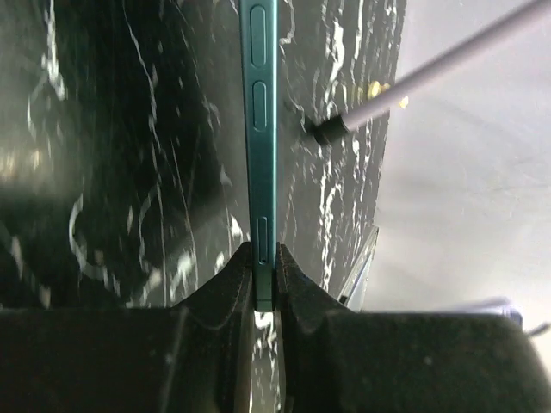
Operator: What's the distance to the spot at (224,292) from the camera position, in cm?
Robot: approximately 9.0 centimeters
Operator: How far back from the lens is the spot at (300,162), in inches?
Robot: approximately 9.8 inches
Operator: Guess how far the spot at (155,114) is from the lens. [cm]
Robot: approximately 12.0 centimeters
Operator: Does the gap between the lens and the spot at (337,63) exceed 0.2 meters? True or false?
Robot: true
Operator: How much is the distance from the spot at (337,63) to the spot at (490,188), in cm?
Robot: approximately 39.8 centimeters
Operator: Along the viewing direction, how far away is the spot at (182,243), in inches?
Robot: approximately 6.0 inches
